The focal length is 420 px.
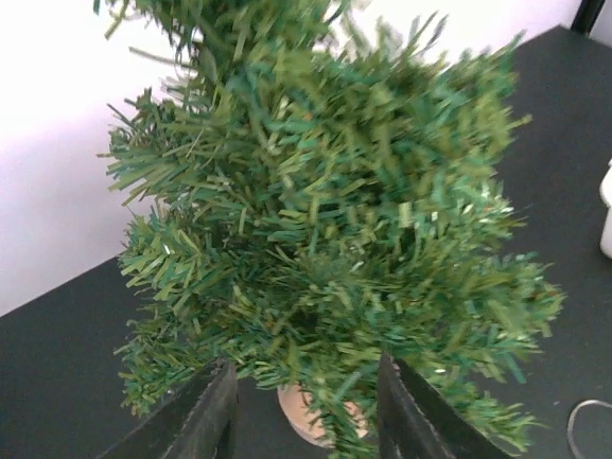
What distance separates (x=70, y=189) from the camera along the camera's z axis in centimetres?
45.8

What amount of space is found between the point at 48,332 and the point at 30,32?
325mm

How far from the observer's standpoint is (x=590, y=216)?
1.688 feet

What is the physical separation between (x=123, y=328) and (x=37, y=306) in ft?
0.40

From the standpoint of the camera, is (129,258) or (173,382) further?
(173,382)

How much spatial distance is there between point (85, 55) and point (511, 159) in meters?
0.54

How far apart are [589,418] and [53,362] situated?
1.818 feet

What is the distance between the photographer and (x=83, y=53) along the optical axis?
37.9cm

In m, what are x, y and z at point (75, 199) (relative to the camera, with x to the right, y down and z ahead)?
(-0.261, -0.034, 0.470)

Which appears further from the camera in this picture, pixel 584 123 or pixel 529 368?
pixel 584 123

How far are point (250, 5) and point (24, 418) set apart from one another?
48.9cm

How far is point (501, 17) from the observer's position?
0.67 meters

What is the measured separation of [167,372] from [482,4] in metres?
0.67

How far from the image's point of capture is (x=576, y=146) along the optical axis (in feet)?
1.93

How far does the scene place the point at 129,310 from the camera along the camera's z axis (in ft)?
1.62

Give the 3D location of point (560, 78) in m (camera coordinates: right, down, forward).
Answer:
(0.418, -0.247, 0.680)

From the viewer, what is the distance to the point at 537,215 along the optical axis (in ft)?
1.72

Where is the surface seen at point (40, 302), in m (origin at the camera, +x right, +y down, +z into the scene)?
(-0.328, 0.090, 0.510)

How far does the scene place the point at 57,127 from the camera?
1.340 feet

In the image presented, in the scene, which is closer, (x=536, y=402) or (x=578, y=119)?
(x=536, y=402)

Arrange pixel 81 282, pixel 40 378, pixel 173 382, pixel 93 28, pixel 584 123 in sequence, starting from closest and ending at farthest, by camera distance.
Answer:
pixel 173 382
pixel 93 28
pixel 40 378
pixel 81 282
pixel 584 123

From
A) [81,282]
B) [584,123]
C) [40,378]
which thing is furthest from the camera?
[584,123]

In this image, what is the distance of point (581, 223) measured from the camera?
51.0 centimetres
